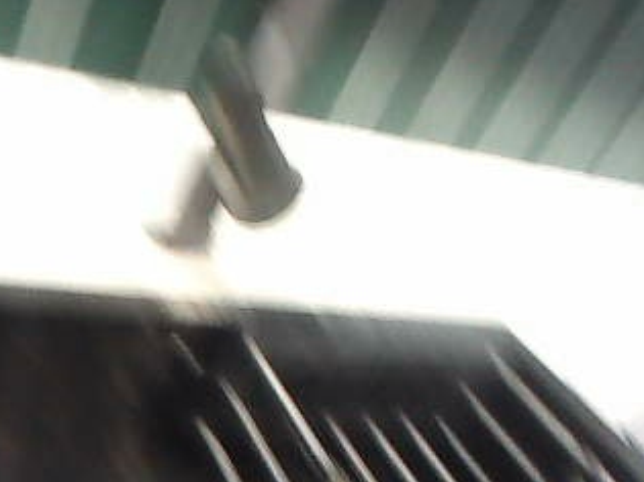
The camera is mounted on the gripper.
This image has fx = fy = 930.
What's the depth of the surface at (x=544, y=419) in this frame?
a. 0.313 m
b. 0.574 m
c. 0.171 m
b. 0.574 m
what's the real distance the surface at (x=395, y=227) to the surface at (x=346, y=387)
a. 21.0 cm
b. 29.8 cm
a. 21.0 cm
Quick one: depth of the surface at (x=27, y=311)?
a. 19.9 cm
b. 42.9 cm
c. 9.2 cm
b. 42.9 cm
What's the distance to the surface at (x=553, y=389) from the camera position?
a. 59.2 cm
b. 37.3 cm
a. 59.2 cm
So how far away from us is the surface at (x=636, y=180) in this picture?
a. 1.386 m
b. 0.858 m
b. 0.858 m
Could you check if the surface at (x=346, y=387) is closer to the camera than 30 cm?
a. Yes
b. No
b. No
